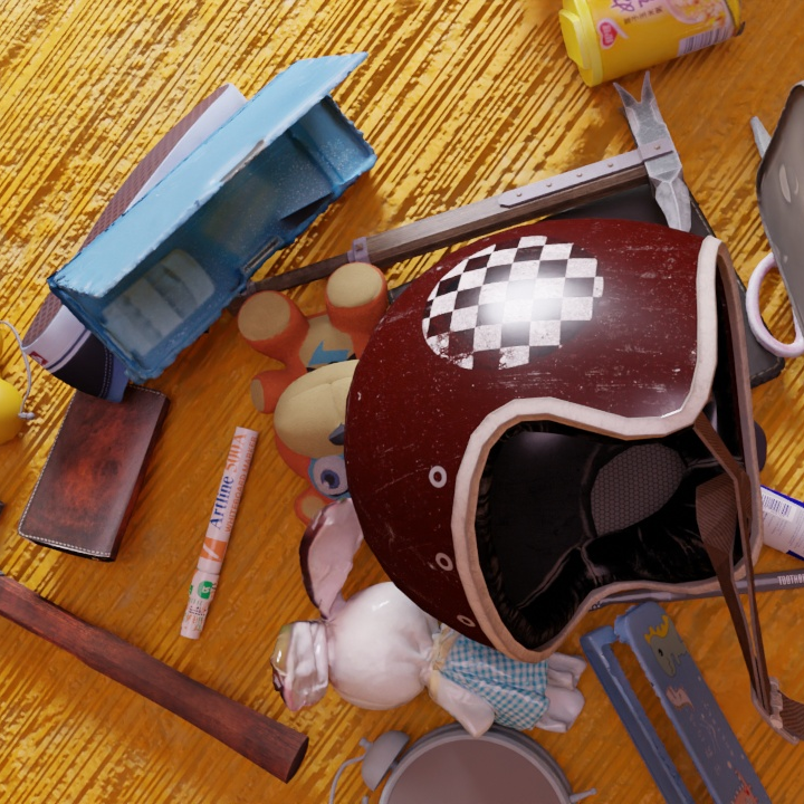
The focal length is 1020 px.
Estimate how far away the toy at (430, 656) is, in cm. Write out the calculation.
Opposite edges: (304, 532), (575, 720)
Physical span ~ 20.3 cm
Span in pixels = sqrt((575 - 304)**2 + (720 - 532)**2) = 330 px
Distance = focal length * physical span / span in pixels = 1020 * 20.3 / 330 = 62.7 cm
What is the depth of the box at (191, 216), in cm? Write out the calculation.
Opposite edges: (74, 316), (365, 55)
Physical span ~ 24.5 cm
Span in pixels = sqrt((365 - 74)**2 + (316 - 55)**2) = 391 px
Distance = focal length * physical span / span in pixels = 1020 * 24.5 / 391 = 63.9 cm
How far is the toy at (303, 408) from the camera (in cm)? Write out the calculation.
Opposite edges: (259, 292), (306, 524)
Physical span ~ 15.2 cm
Span in pixels = sqrt((306 - 259)**2 + (524 - 292)**2) = 237 px
Distance = focal length * physical span / span in pixels = 1020 * 15.2 / 237 = 65.4 cm
